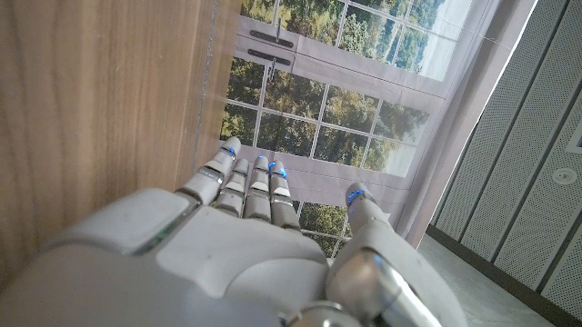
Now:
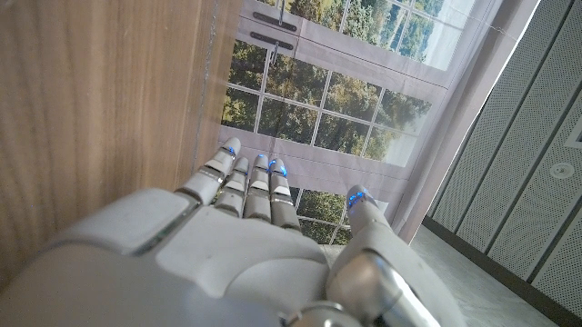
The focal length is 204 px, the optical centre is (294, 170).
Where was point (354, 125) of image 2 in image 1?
[352, 137]
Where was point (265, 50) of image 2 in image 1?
[262, 66]
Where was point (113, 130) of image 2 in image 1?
[104, 163]
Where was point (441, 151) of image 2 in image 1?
[441, 160]
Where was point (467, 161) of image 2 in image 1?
[468, 168]
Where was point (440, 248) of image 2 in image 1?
[445, 257]
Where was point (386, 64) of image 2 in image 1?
[383, 76]
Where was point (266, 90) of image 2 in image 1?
[265, 105]
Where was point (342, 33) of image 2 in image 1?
[338, 47]
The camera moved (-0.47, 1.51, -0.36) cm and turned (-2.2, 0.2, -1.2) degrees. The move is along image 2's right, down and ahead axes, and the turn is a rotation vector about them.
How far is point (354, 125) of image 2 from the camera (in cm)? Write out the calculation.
Match in image 1: (352, 137)
Lens distortion: small
Corrected for the turn = (352, 137) rotated by (2.2, -0.2, 1.2) degrees = (352, 130)
Parallax in y = 130 − 125 = 5 px, too small to triangulate
Estimated depth ≈ 72.4 cm
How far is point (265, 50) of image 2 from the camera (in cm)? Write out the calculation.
Match in image 1: (262, 66)
Lens distortion: small, but non-square pixels can throw off triangulation
Estimated depth ≈ 60.6 cm
